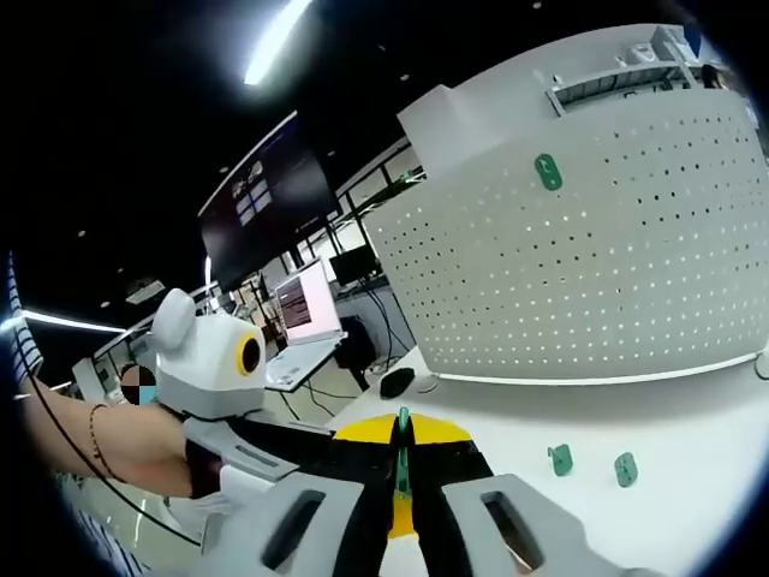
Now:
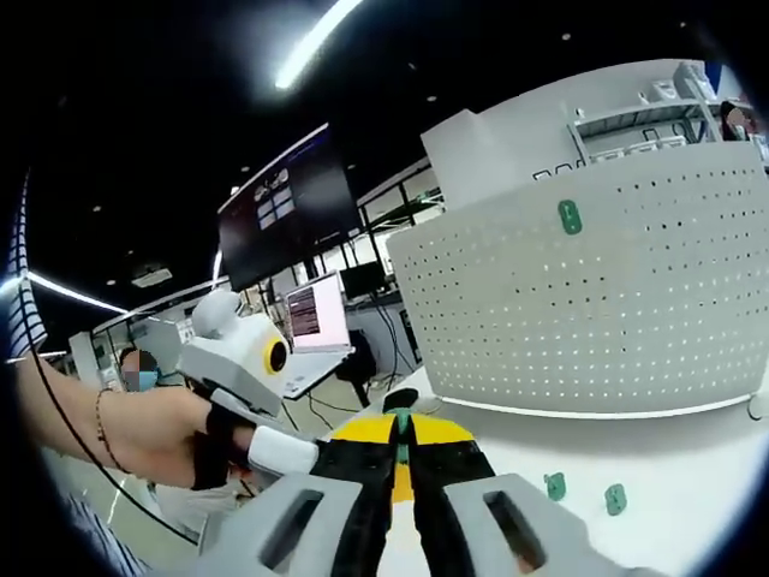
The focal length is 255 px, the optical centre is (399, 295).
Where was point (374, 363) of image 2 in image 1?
[373, 347]
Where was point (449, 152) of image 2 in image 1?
[428, 127]
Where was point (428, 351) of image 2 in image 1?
[418, 328]
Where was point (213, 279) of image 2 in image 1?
[206, 284]
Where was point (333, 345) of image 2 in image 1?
[325, 333]
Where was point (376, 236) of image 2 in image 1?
[363, 220]
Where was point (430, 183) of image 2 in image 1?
[412, 162]
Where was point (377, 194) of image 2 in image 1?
[360, 178]
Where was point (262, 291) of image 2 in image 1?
[255, 289]
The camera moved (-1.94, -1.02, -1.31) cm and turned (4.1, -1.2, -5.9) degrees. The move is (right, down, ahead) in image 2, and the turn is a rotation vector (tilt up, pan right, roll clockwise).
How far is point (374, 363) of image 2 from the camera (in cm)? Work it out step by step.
Same point in image 1: (373, 347)
Lens distortion: small
With the camera's turn undone = (373, 347) rotated by (-4.1, 1.2, 5.9) degrees = (372, 363)
Shift in x = 372 - 374 = -2 px, too small to triangulate
Estimated depth ~ 280.2 cm
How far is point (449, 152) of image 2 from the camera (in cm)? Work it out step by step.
Same point in image 1: (428, 127)
Lens distortion: too large to triangulate
Estimated depth ~ 264.2 cm
